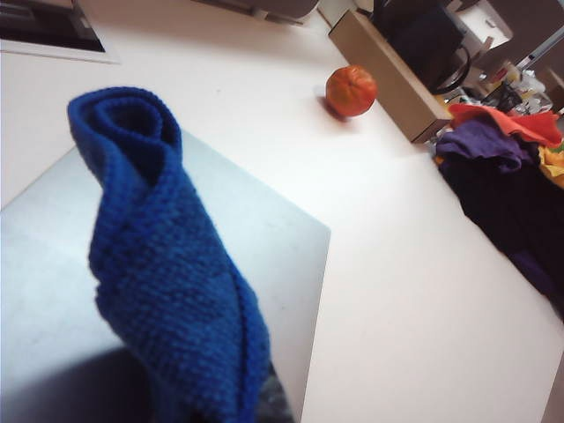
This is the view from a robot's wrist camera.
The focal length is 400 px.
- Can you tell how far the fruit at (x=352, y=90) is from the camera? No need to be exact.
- 60 cm
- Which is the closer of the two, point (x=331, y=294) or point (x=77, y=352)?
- point (x=77, y=352)
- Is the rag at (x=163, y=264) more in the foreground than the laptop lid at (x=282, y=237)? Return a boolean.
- true
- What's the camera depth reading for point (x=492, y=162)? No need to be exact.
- 72 cm
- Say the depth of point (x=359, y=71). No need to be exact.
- 61 cm
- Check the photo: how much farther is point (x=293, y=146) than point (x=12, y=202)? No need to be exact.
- 27 cm
